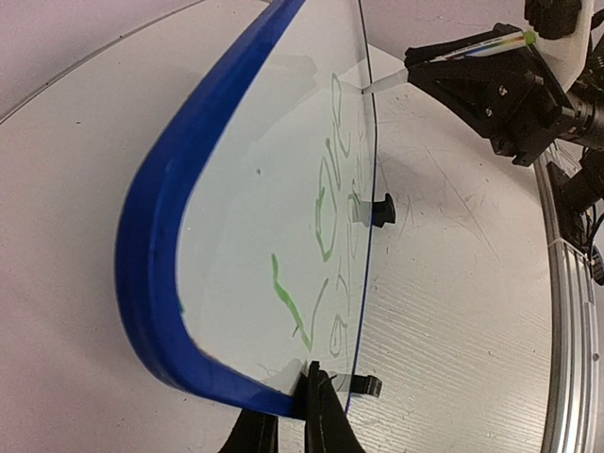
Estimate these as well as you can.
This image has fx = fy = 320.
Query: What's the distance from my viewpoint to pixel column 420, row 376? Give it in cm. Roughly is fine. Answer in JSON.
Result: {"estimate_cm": 24}
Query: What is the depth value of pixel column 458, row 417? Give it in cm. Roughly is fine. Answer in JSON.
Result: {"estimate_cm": 22}
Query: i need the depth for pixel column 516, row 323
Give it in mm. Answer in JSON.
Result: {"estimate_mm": 288}
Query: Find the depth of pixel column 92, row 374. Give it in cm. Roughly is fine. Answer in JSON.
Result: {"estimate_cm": 18}
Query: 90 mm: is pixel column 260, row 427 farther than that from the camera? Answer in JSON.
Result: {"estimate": false}
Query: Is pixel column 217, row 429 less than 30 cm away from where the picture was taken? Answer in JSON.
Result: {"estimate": true}
